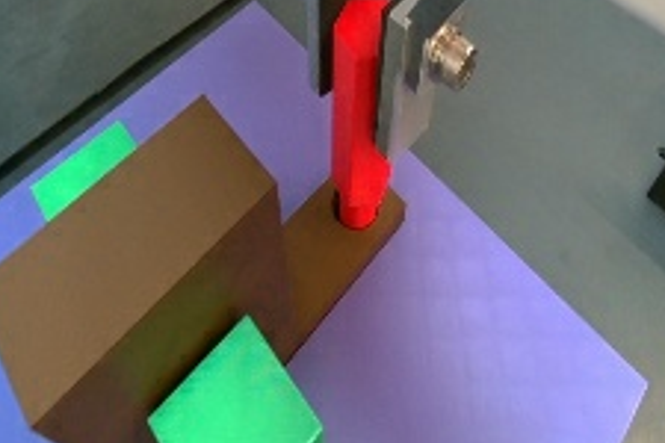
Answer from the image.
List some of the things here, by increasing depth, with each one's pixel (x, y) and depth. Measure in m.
1. green block: [63, 184], 0.139 m
2. brown block: [326, 258], 0.179 m

